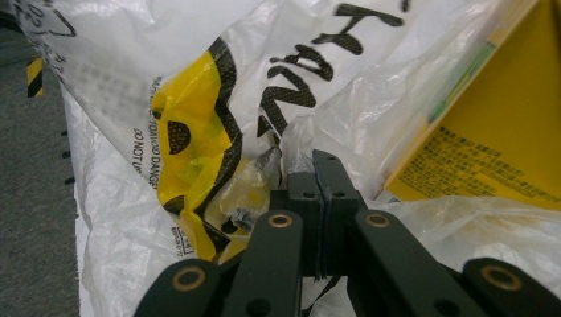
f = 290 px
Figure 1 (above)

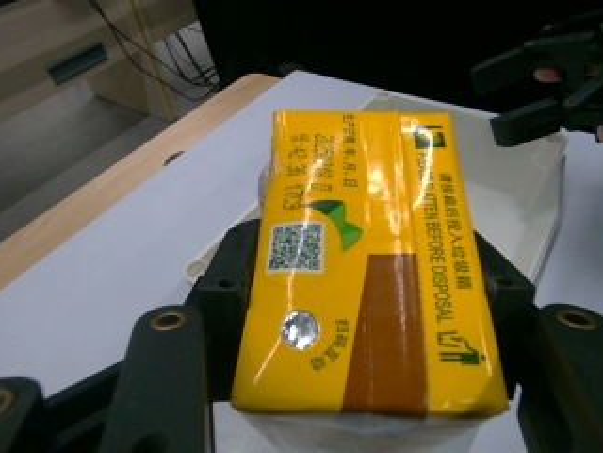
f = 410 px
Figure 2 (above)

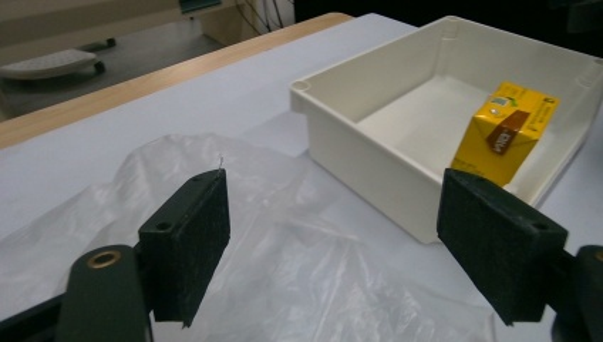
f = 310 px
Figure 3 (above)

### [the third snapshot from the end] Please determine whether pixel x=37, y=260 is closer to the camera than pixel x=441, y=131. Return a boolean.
False

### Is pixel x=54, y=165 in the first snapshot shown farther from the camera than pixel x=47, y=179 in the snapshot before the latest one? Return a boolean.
False

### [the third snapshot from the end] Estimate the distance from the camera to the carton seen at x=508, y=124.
6.7 cm

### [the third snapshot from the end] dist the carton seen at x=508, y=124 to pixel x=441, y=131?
1.5 cm

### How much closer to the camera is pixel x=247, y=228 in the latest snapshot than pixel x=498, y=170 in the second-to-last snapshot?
13.9 cm

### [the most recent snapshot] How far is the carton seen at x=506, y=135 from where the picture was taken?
19.5 cm

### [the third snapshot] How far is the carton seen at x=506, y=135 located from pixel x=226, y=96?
32.3 cm

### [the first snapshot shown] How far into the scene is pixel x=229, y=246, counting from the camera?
10.3 cm

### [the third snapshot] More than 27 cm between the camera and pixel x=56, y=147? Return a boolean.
True

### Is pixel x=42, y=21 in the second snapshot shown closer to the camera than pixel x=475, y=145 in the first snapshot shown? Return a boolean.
False

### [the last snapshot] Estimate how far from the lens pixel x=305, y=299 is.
22.0 cm

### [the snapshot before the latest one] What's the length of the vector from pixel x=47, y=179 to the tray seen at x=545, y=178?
162.2 cm

